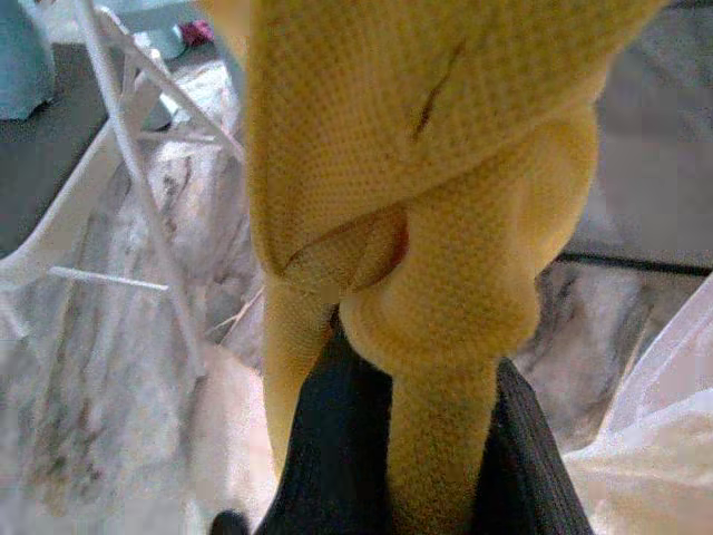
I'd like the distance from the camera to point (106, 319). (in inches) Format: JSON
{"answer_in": 34.7}

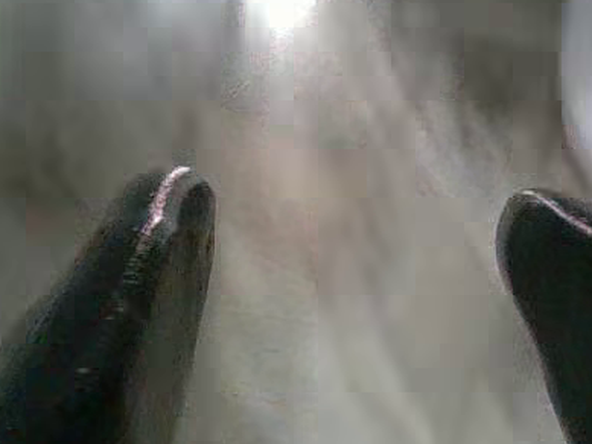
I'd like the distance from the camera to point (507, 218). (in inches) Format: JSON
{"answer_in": 4.4}

